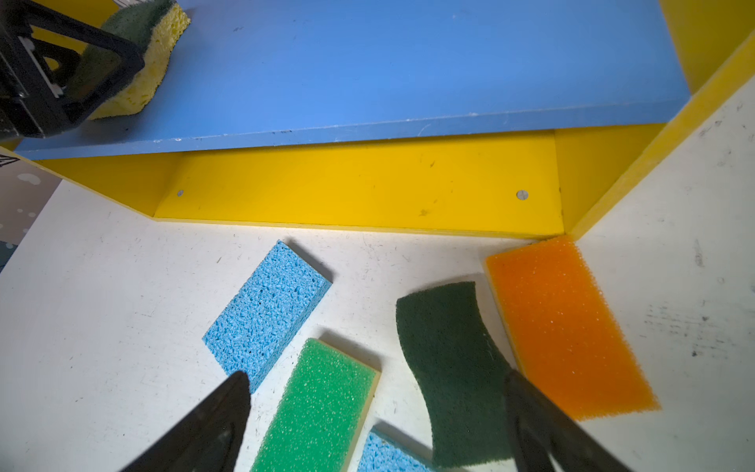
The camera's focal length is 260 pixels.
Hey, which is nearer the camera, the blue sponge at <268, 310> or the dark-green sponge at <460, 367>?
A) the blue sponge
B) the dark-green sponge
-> B
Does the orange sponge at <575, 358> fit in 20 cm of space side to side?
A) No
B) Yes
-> B
